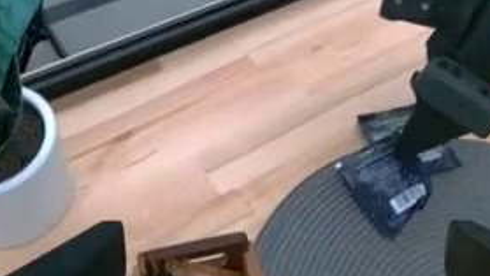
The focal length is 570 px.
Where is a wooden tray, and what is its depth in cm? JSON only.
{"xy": [227, 252], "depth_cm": 36.0}
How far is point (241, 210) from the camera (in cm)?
44.5
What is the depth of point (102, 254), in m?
0.091
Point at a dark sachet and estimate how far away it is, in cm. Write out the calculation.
Pixel: (387, 187)
Opposite edges: (352, 153), (412, 212)
Size in pixels = √((412 - 352)² + (212 - 153)²) = 84 px
Real size ≈ 6.9 cm
Depth = focal length × real size / size in pixels = 570 × 6.9 / 84 = 46.8 cm
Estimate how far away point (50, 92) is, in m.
0.486
